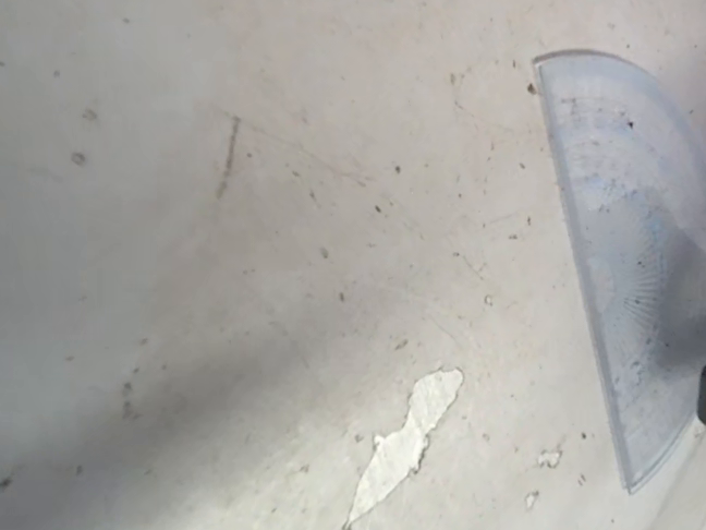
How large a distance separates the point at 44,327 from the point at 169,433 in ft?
0.084

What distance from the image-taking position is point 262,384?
139mm

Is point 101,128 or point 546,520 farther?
point 546,520

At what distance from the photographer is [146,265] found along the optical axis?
0.422 feet

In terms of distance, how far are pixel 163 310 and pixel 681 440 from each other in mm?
142

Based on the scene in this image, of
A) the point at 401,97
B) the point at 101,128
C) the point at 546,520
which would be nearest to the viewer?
the point at 101,128

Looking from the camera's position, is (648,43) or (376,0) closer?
(376,0)

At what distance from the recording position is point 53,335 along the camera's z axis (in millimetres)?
124

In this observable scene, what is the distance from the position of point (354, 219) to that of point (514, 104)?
0.150 ft

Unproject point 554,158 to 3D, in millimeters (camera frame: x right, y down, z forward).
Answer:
(47, -23, 165)

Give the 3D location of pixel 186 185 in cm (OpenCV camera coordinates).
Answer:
(-2.6, -1.2, 13.0)

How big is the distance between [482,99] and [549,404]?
0.069m

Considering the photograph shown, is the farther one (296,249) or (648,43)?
(648,43)

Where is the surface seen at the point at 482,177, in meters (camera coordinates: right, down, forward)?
(0.029, -0.018, 0.156)

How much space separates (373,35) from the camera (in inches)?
5.62

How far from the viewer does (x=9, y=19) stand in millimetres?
117

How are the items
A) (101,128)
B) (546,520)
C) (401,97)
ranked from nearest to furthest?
(101,128) < (401,97) < (546,520)

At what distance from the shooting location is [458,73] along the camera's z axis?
15.2 cm

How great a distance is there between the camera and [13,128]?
11.9cm

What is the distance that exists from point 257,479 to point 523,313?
0.066 m

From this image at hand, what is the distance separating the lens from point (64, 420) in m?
0.125

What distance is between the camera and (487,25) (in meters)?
0.154

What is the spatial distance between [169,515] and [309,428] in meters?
0.027
